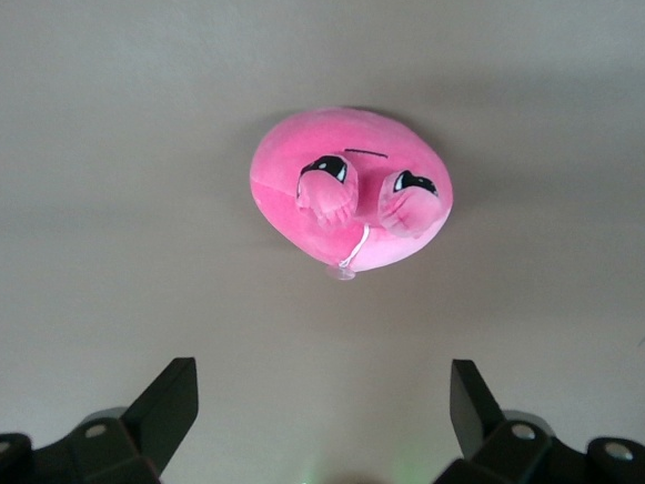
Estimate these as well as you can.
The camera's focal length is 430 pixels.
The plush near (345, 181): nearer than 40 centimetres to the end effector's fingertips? yep
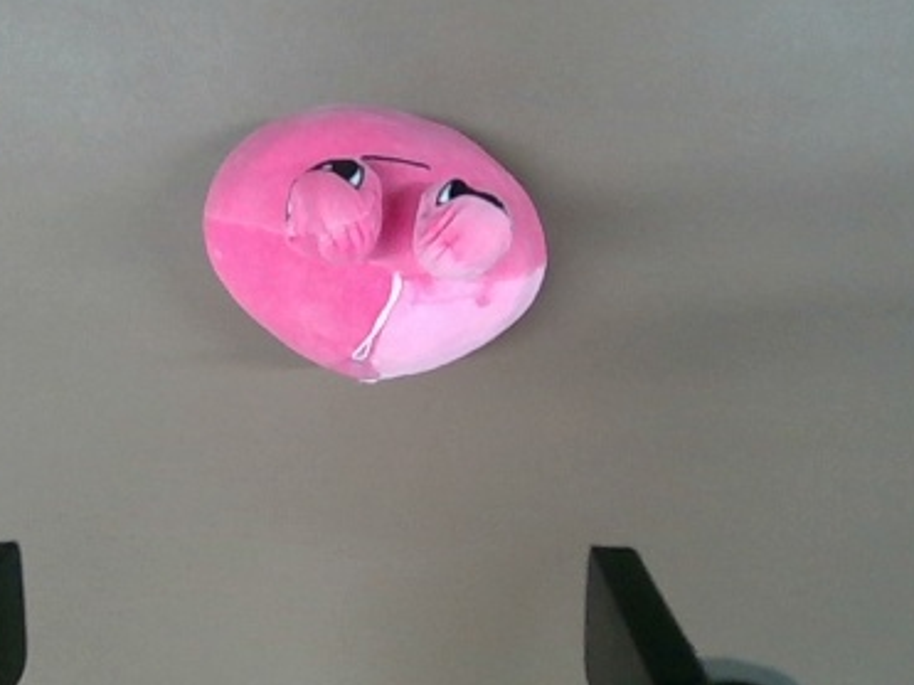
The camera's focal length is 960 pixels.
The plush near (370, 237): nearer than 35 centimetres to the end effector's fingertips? yep
